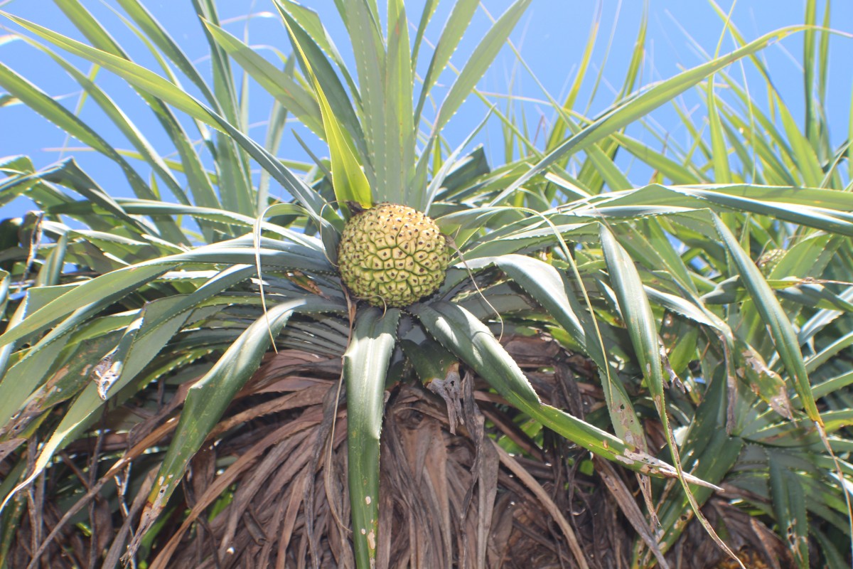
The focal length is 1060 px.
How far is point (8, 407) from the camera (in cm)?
149.1
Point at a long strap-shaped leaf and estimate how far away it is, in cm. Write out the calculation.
Position in the image: (645, 105)
Edges: (491, 202), (801, 25)
Span in the image = √((801 − 491)² + (202 − 25)²) = 357 px
True span ≈ 59.4 cm
Distance = focal length × true span ÷ span in the image = 1060 × 59.4 ÷ 357 = 176.4 cm
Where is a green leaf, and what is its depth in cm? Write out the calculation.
Position in the image: (645, 351)
Edges: (602, 225), (728, 552)
Span in the image = √((728 − 602)² + (552 − 225)²) = 350 px
True span ≈ 47.3 cm
Distance = focal length × true span ÷ span in the image = 1060 × 47.3 ÷ 350 = 143.3 cm
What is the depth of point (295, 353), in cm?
180.3
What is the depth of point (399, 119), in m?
1.804
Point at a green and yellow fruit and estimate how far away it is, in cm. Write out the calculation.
Position in the image: (392, 255)
Edges: (338, 251), (448, 259)
Span in the image = √((448 − 338)² + (259 − 251)²) = 110 px
True span ≈ 17.3 cm
Distance = focal length × true span ÷ span in the image = 1060 × 17.3 ÷ 110 = 166.7 cm
